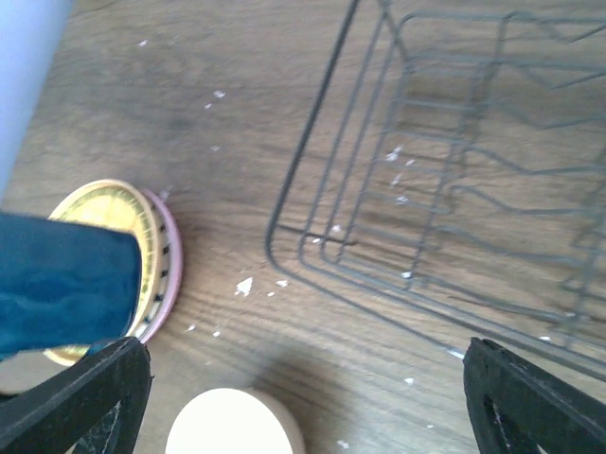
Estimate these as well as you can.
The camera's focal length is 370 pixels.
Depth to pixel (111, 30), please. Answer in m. Roughly 0.566 meters from the viewpoint.
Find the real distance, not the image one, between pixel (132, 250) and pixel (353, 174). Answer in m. Looks like 0.205 meters.
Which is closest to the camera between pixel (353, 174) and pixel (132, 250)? The nearer one is pixel (132, 250).
